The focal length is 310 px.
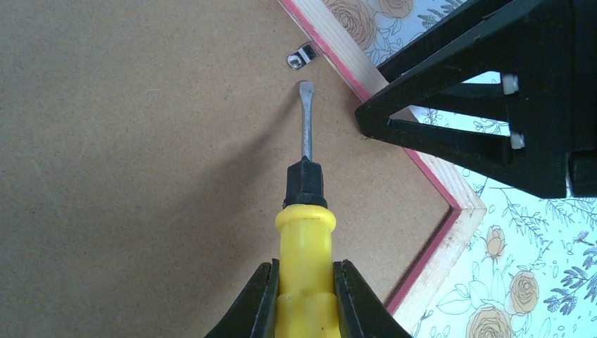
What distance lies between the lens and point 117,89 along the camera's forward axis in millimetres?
114

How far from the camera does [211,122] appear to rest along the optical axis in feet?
0.41

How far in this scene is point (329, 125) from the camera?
0.15 meters

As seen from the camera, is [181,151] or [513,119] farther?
[181,151]

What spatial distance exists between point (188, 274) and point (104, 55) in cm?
8.8

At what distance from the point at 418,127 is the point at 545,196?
0.169 feet

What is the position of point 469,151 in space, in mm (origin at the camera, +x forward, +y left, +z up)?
(118, -66, 7)

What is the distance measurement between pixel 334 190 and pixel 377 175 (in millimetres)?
27

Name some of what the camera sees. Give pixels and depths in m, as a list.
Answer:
- small metal clip (301, 56): 0.143 m
- yellow-handled screwdriver (304, 232): 0.088 m

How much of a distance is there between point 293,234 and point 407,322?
0.11 meters

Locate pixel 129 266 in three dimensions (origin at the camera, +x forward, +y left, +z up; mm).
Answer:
(108, 61, -35)

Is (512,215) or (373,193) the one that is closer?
(373,193)

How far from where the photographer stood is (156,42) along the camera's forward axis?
0.397 feet

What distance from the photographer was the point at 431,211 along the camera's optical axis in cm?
16.7

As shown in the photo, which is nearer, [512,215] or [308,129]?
[308,129]

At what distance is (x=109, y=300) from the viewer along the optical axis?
0.343ft

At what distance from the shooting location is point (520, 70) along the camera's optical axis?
87 mm

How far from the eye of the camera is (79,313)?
0.10 metres
